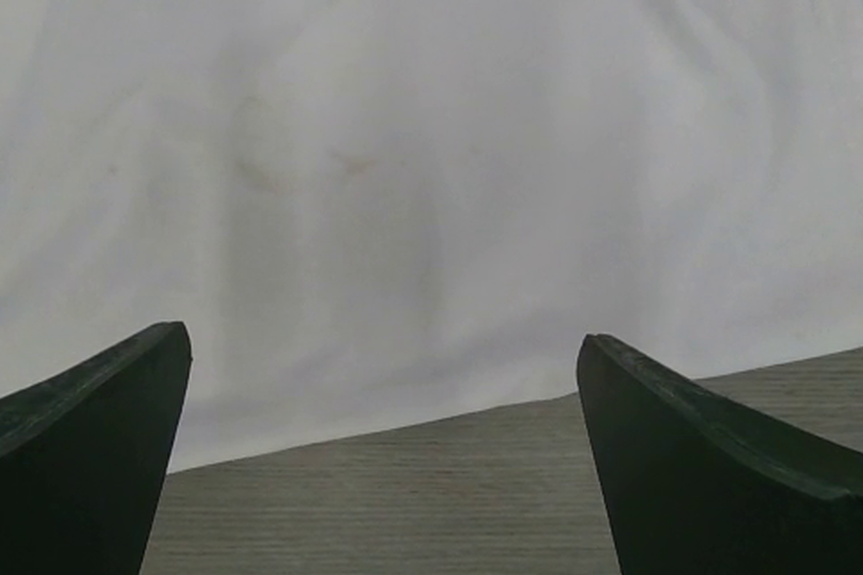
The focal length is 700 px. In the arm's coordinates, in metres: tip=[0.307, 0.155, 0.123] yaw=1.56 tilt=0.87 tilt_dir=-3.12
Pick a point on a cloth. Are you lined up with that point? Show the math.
Cloth: at (402, 115)
Going straight down, the gripper lands at: (394, 313)
Error right in the image ≈ 0.002 m
Error up in the image ≈ 0.072 m
Image right, in the arm's axes = (cos(yaw), sin(yaw)) = (cos(1.56), sin(1.56)) = (0.011, 1.000)
Image up, in the arm's axes = (-sin(yaw), cos(yaw)) = (-1.000, 0.011)
Move = error right × image right + error up × image up = 0.002 × (0.011, 1.000) + 0.072 × (-1.000, 0.011) = (-0.072, 0.003) m
Goal = tip + move = (0.307, 0.155) + (-0.072, 0.003) = (0.235, 0.158) m
Distance to move = √((-0.072)² + 0.003²) = 0.072 m
Lined up (within 0.02 m)? 0.072 ≥ 0.02, so no
